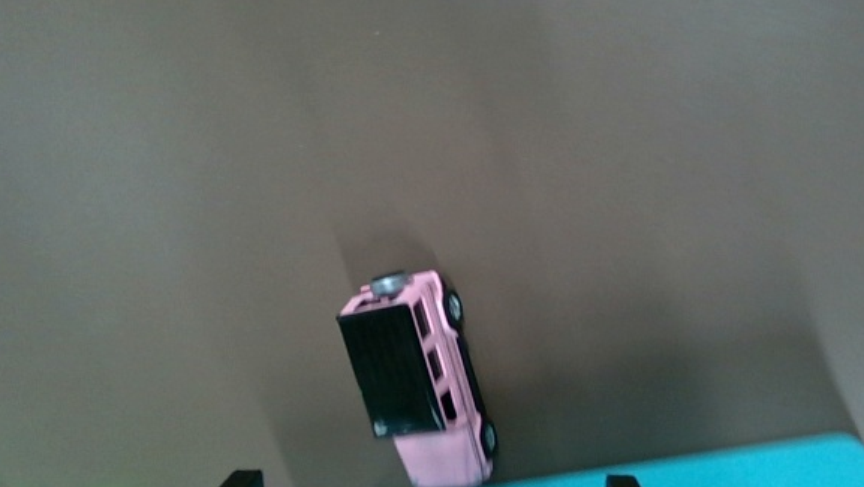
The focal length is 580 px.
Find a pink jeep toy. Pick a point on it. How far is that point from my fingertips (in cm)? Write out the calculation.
Where the fingertips would meet: pixel (440, 486), depth ≈ 16.4 cm
Pink jeep toy: pixel (400, 325), depth ≈ 28.9 cm
Forward = object depth − fingertip depth = 28.9 − 16.4 = 12.5 cm
Right of the fingertips ≈ -2.8 cm
Down from the fingertips ≈ -3.4 cm
Total distance = √(forward² + right² + down²) = √(12.5² + (-2.8)² + (-3.4)²) = 13.3 cm
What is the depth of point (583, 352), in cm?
31.7
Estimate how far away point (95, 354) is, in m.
0.413
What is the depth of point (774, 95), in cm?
26.2
